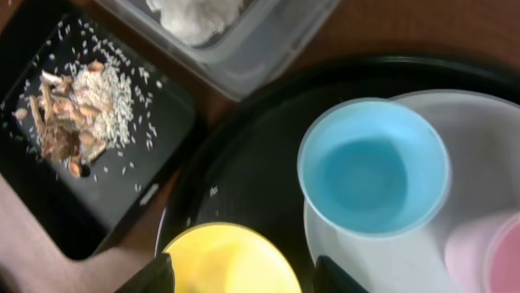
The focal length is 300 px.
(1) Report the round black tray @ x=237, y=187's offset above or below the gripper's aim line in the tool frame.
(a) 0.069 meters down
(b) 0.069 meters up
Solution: a
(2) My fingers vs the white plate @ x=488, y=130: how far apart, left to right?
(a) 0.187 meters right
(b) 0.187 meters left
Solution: a
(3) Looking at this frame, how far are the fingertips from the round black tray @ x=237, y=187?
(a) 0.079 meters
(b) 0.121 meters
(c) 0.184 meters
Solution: c
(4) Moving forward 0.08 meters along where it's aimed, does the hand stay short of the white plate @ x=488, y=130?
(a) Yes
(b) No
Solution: a
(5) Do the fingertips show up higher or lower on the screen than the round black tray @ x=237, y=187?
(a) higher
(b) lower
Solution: b
